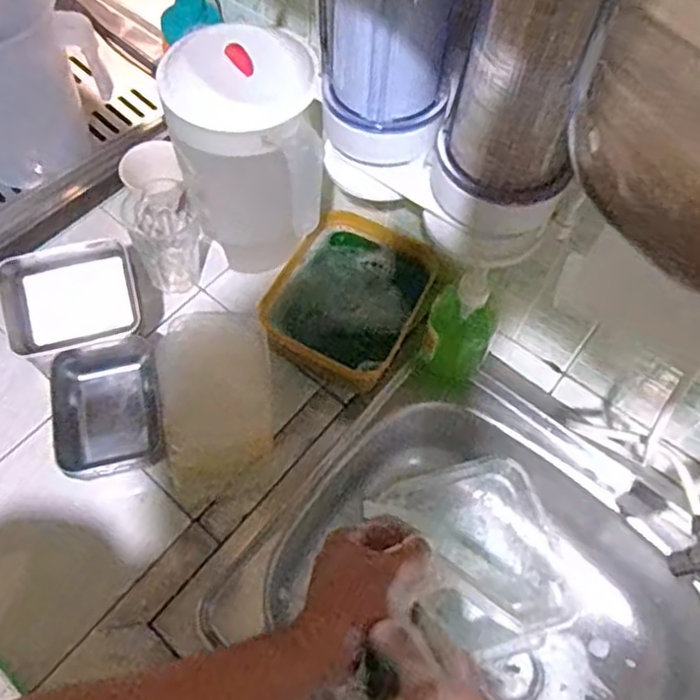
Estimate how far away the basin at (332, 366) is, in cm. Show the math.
Endpoints: (392, 228), (308, 373)
True size ~ 19.9 cm
Size in pixels = sqrt((392 - 308)**2 + (373 - 228)**2) = 168 px
Focal length ~ 680 px
Distance from the camera = focal length * true size / size in pixels = 680 * 19.9 / 168 = 80.5 cm
